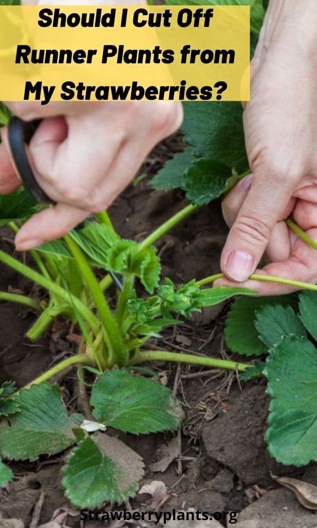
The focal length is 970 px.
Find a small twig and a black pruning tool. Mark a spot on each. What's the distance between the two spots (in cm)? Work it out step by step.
Small twig: pixel (180, 452), depth: about 54.0 cm
Black pruning tool: pixel (26, 169), depth: about 44.4 cm
Offset across the image: about 16.4 cm
Depth offset = 54.0 - 44.4 = 9.6 cm
Total distance = sqrt(offset across the image^2 + depth offset^2) = sqrt(16.4^2 + 9.6^2) = 19.0 cm
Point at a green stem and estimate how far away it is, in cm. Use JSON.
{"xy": [100, 305], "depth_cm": 53.4}
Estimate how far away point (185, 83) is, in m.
0.65
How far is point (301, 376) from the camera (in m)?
0.53
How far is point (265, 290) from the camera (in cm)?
56.1
